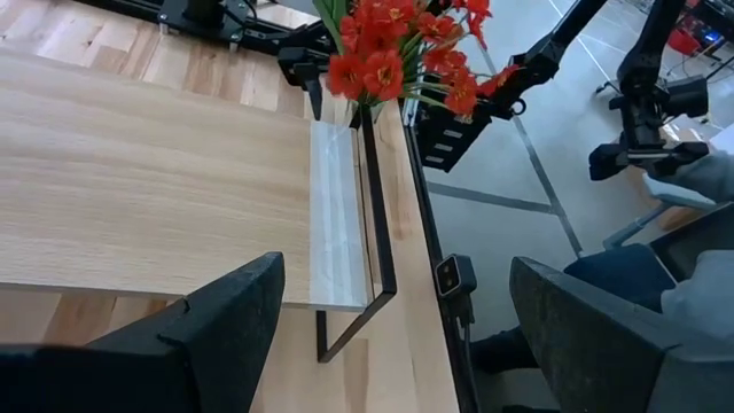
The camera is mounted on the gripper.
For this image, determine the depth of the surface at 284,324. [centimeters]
39.7 centimeters.

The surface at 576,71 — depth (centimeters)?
378.1 centimeters.

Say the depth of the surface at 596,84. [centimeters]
378.1 centimeters.

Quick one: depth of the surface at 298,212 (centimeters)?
31.0 centimeters.

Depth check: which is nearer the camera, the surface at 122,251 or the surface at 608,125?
The surface at 122,251.

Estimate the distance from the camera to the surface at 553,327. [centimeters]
8.9 centimeters.

